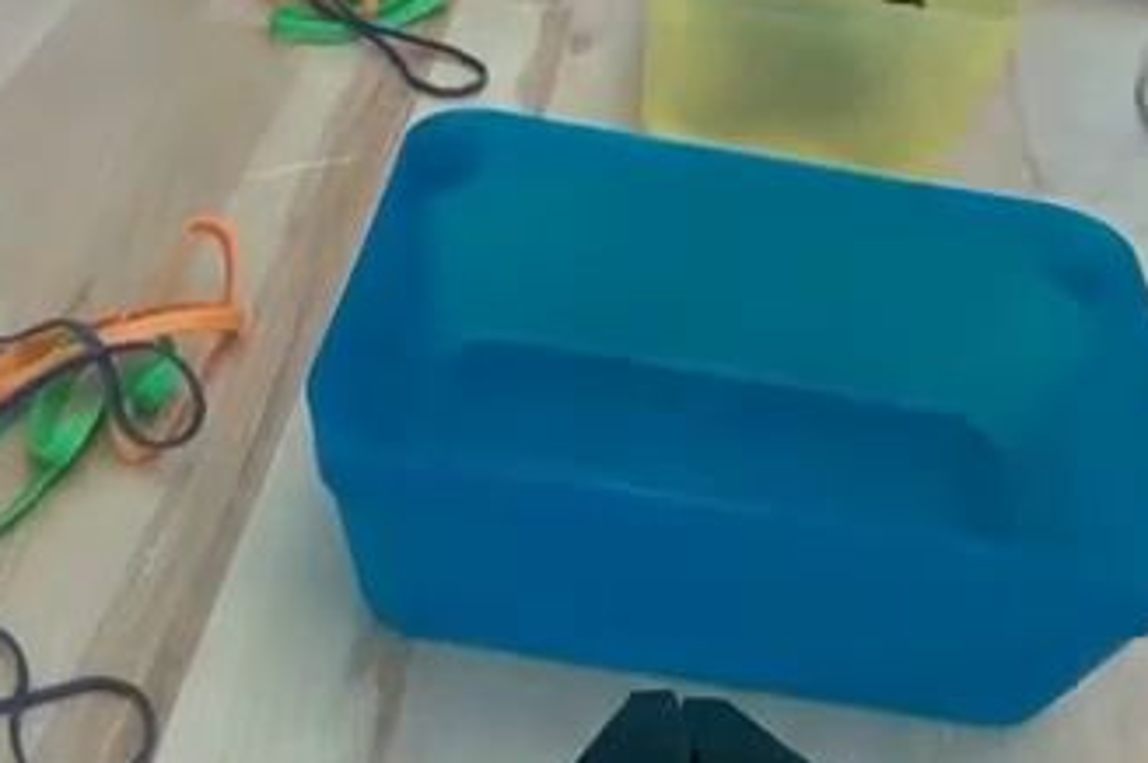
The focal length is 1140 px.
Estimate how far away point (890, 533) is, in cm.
21.5
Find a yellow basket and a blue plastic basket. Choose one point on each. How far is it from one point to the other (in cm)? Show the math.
Yellow basket: at (834, 12), depth ≈ 36.5 cm
Blue plastic basket: at (757, 432), depth ≈ 32.3 cm
Difference in the image plane ≈ 14.3 cm
Depth difference = 36.5 − 32.3 = 4.2 cm
Straight-line distance = √(difference in the image plane² + depth difference²) = √(14.3² + 4.2²) = 14.9 cm
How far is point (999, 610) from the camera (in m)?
0.230
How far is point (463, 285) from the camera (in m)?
0.320
